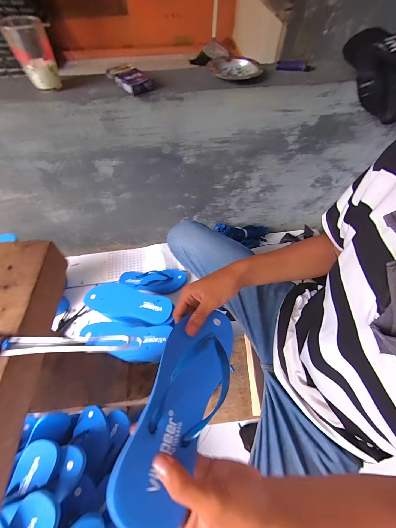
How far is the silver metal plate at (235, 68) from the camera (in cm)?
48.2
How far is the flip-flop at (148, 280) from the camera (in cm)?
78.9
